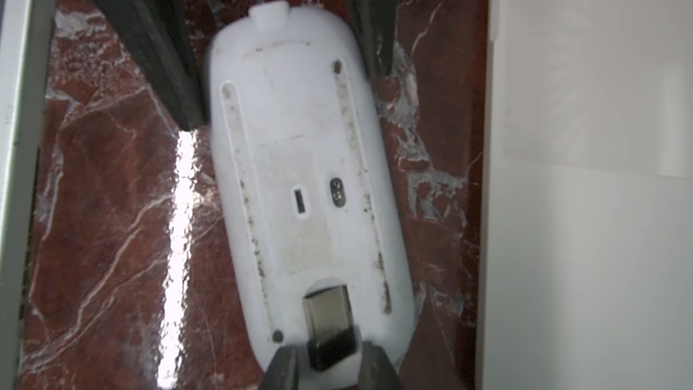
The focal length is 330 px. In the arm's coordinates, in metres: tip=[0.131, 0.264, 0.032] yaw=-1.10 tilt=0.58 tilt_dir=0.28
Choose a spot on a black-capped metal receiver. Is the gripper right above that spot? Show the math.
Black-capped metal receiver: pixel (327, 318)
Where the gripper would land: (331, 363)
Error right in the image ≈ -0.002 m
Error up in the image ≈ 0.012 m
Image right, in the arm's axes = (cos(yaw), sin(yaw)) = (cos(-1.10), sin(-1.10)) = (0.454, -0.891)
Image up, in the arm's axes = (-sin(yaw), cos(yaw)) = (0.891, 0.454)
Move = error right · image right + error up · image up = -0.002 · (0.454, -0.891) + 0.012 · (0.891, 0.454) = (0.010, 0.007) m
Target = tip + move = (0.131, 0.264) + (0.010, 0.007) = (0.141, 0.271) m
Distance to move = √(0.010² + 0.007²) = 0.012 m
Lined up (within 0.02 m)? 0.012 < 0.02, so yes
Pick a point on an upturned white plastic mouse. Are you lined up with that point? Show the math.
Upturned white plastic mouse: pixel (304, 167)
Where the gripper would land: (331, 363)
Error right in the image ≈ -0.008 m
Error up in the image ≈ 0.052 m
Image right, in the arm's axes = (cos(yaw), sin(yaw)) = (cos(-1.10), sin(-1.10)) = (0.454, -0.891)
Image up, in the arm's axes = (-sin(yaw), cos(yaw)) = (0.891, 0.454)
Move = error right · image right + error up · image up = -0.008 · (0.454, -0.891) + 0.052 · (0.891, 0.454) = (0.043, 0.031) m
Target = tip + move = (0.131, 0.264) + (0.043, 0.031) = (0.174, 0.295) m
Distance to move = √(0.043² + 0.031²) = 0.053 m
Lined up (within 0.02 m)? 0.053 ≥ 0.02, so no
